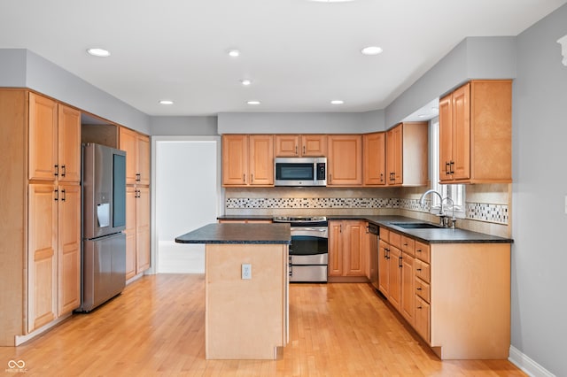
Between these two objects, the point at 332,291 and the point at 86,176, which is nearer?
the point at 86,176

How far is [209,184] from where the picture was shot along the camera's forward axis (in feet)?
32.4

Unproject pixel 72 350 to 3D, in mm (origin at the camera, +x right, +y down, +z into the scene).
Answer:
(-1666, 1275, 3250)

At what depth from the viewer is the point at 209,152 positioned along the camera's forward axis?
9.94 meters

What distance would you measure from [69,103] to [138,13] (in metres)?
1.71

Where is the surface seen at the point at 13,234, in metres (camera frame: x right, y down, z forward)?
(-2.15, 0.37, 3.29)

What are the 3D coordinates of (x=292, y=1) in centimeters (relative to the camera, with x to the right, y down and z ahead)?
(5, -111, 243)

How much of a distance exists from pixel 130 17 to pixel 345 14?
4.52 feet

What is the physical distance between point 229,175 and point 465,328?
3.78 metres

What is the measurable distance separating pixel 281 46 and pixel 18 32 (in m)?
1.88

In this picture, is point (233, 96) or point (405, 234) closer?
point (405, 234)

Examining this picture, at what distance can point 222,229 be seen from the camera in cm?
376

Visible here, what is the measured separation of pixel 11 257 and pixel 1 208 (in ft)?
1.32

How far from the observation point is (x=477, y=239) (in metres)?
3.05

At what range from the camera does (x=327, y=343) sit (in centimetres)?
337

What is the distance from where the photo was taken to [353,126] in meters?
5.88

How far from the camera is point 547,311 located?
266 cm

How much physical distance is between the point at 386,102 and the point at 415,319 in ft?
9.32

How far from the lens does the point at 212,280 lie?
120 inches

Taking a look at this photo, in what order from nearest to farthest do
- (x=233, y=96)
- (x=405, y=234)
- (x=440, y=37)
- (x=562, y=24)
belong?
1. (x=562, y=24)
2. (x=440, y=37)
3. (x=405, y=234)
4. (x=233, y=96)

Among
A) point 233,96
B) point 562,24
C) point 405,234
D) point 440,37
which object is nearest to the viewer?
point 562,24

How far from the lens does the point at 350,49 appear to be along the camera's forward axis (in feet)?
10.7

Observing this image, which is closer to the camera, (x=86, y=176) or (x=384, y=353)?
(x=384, y=353)
